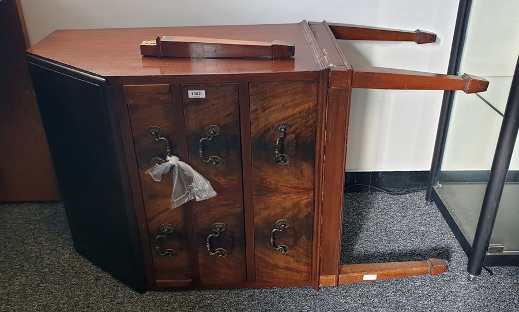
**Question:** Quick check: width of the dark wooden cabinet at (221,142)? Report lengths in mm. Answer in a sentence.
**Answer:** The span of the dark wooden cabinet at (221,142) from edge to edge is 696 millimeters.

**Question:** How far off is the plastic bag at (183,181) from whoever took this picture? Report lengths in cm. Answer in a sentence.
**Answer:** The estimated depth of the plastic bag at (183,181) from the camera is 200.2 centimeters.

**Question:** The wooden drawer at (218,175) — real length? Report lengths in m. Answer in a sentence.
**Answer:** The estimate for the length of the wooden drawer at (218,175) is 0.538 meters.

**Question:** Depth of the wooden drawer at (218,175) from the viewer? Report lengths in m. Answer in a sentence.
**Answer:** Relative to the camera, the wooden drawer at (218,175) sits at a depth of 2.004 meters.

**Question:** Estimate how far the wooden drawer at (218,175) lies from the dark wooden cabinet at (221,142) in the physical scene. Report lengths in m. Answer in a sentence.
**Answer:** The dark wooden cabinet at (221,142) and the wooden drawer at (218,175) sit about 0.102 meters from each other.

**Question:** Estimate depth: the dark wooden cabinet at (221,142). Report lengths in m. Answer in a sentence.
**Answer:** In camera coordinates, the dark wooden cabinet at (221,142) has a depth of 1.953 meters.

